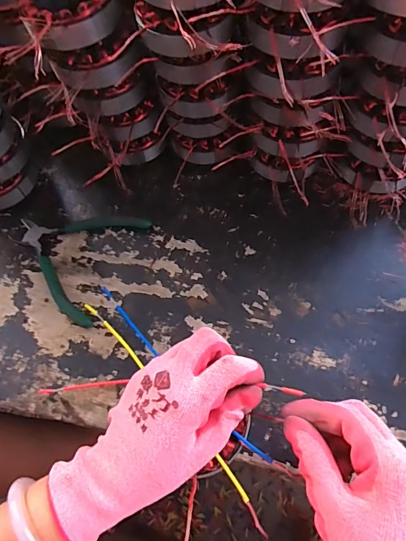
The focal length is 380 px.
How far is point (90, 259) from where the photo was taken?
0.418 m

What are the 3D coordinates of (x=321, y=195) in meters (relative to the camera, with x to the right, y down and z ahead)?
(0.137, -0.088, 0.434)

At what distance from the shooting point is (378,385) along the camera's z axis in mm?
349

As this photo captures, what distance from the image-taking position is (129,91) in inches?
14.73

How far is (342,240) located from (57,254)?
1.021ft

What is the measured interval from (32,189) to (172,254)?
0.632 feet

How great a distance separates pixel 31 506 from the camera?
26.7 cm

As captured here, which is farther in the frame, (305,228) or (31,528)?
(305,228)

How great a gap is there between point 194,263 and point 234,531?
0.646m

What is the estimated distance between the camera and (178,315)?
0.387 m

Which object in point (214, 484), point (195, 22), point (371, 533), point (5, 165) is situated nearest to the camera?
point (371, 533)

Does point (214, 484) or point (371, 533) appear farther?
point (214, 484)

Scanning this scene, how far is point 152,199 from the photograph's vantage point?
44.7 cm

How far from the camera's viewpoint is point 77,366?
369mm

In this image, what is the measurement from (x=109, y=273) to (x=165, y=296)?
0.069 metres

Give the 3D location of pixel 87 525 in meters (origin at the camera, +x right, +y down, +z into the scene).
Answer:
(-0.073, 0.160, 0.256)

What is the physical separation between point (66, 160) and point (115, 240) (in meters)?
0.146

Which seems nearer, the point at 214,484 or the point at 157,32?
the point at 157,32

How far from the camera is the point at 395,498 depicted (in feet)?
0.774

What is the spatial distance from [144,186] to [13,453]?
1.149 ft

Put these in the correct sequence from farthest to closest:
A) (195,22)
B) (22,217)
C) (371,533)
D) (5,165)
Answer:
(22,217), (5,165), (195,22), (371,533)

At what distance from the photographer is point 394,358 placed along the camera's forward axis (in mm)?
358

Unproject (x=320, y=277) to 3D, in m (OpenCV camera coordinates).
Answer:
(0.121, 0.006, 0.395)
